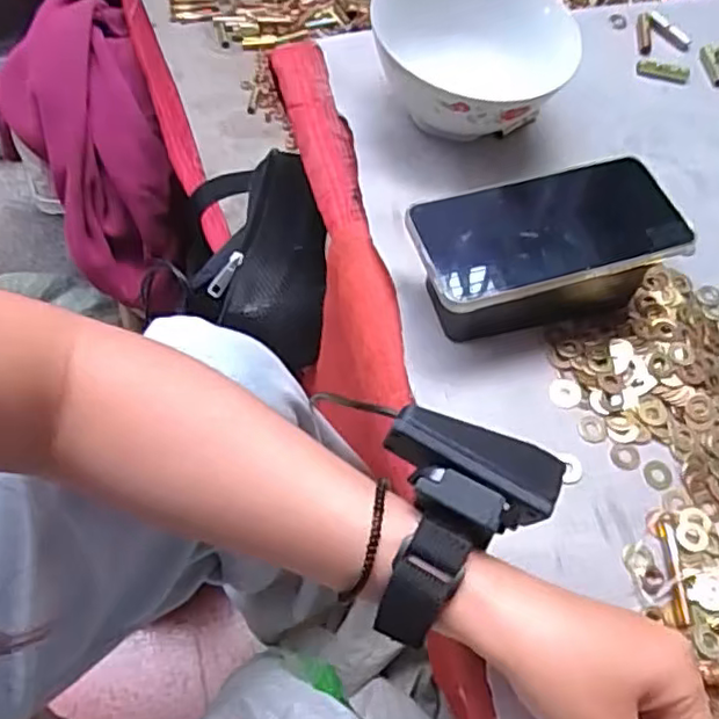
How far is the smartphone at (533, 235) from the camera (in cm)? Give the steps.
Opposite edges: (424, 267), (672, 202)
Real span parallel to the image plane ~ 15.4 cm
Span in pixels = sqrt((672 - 424)**2 + (267 - 202)**2) = 256 px
Focal length ~ 700 px
Distance from the camera = focal length * real span / span in pixels = 700 * 15.4 / 256 = 42.1 cm
